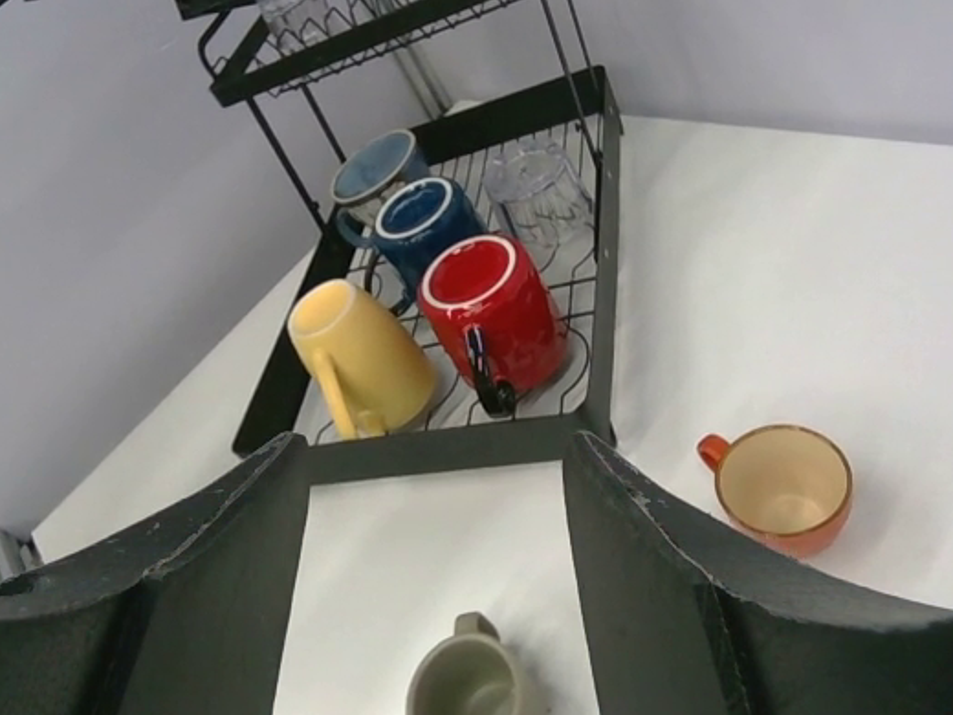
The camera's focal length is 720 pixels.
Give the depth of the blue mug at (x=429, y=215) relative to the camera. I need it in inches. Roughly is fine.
22 inches
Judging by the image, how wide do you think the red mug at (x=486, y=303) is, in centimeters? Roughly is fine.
8 centimeters
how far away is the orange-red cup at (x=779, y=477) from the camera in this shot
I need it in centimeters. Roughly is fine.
40 centimeters
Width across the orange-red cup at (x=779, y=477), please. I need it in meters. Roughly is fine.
0.06 meters
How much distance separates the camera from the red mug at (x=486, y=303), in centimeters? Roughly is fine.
47 centimeters
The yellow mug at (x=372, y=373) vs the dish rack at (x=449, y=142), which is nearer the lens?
the yellow mug
